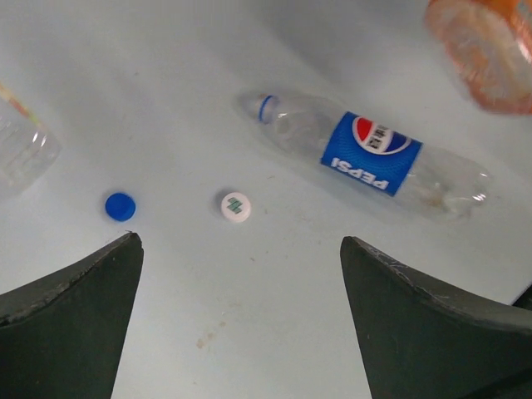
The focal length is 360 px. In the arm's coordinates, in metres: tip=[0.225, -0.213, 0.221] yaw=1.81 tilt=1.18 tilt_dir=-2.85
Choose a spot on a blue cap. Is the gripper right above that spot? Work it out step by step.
Blue cap: pixel (120, 206)
Spot straight below the gripper: (264, 280)
Error right in the picture: about -0.152 m
Error up in the picture: about 0.078 m
Picture right, in the arm's axes = (cos(yaw), sin(yaw)) = (cos(1.81), sin(1.81)) = (-0.237, 0.972)
Picture up, in the arm's axes = (-sin(yaw), cos(yaw)) = (-0.972, -0.237)
Move = error right * picture right + error up * picture up = -0.152 * (-0.237, 0.972) + 0.078 * (-0.972, -0.237) = (-0.040, -0.166) m
Goal = tip + move = (0.225, -0.213) + (-0.040, -0.166) = (0.185, -0.379) m
Length of the move = sqrt((-0.040)^2 + (-0.166)^2) = 0.171 m
Lined up (within 0.02 m)? 0.171 >= 0.02, so no
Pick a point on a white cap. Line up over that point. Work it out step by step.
White cap: pixel (235, 207)
Spot straight below the gripper: (264, 280)
Error right in the picture: about -0.027 m
Error up in the picture: about 0.074 m
Picture right, in the arm's axes = (cos(yaw), sin(yaw)) = (cos(1.81), sin(1.81)) = (-0.237, 0.972)
Picture up, in the arm's axes = (-sin(yaw), cos(yaw)) = (-0.972, -0.237)
Move = error right * picture right + error up * picture up = -0.027 * (-0.237, 0.972) + 0.074 * (-0.972, -0.237) = (-0.066, -0.044) m
Goal = tip + move = (0.225, -0.213) + (-0.066, -0.044) = (0.159, -0.257) m
Length of the move = sqrt((-0.066)^2 + (-0.044)^2) = 0.079 m
Lined up already (within 0.02 m)? 0.079 >= 0.02, so no
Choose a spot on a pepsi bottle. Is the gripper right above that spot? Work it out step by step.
Pepsi bottle: pixel (371, 154)
Spot straight below the gripper: (264, 280)
Error right in the picture: about 0.102 m
Error up in the picture: about 0.107 m
Picture right, in the arm's axes = (cos(yaw), sin(yaw)) = (cos(1.81), sin(1.81)) = (-0.237, 0.972)
Picture up, in the arm's axes = (-sin(yaw), cos(yaw)) = (-0.972, -0.237)
Move = error right * picture right + error up * picture up = 0.102 * (-0.237, 0.972) + 0.107 * (-0.972, -0.237) = (-0.128, 0.074) m
Goal = tip + move = (0.225, -0.213) + (-0.128, 0.074) = (0.097, -0.139) m
Length of the move = sqrt((-0.128)^2 + 0.074^2) = 0.148 m
Lined up (within 0.02 m)? 0.148 >= 0.02, so no
